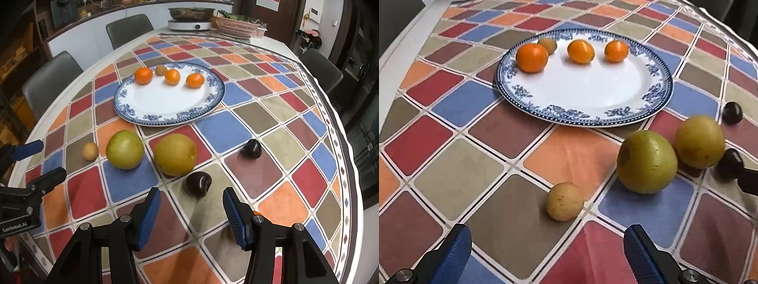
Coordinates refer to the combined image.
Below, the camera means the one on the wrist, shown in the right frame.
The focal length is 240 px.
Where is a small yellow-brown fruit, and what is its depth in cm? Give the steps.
Position in the image: (565, 201)
Opposite edges: (555, 220), (574, 183)
Size in pixels = √((574 - 555)² + (220 - 183)²) = 42 px
Physical size ≈ 3.0 cm
Distance from the camera = focal length × physical size / size in pixels = 240 × 3.0 / 42 = 17.1 cm
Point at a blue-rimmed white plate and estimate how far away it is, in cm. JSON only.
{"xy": [589, 95], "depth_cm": 25.2}
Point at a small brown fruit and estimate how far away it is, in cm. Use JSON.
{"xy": [548, 45], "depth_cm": 29.6}
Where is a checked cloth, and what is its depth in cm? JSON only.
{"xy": [581, 274], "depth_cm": 15.3}
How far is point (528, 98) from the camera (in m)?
0.242
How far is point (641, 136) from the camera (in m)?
0.162
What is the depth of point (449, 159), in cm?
21.7
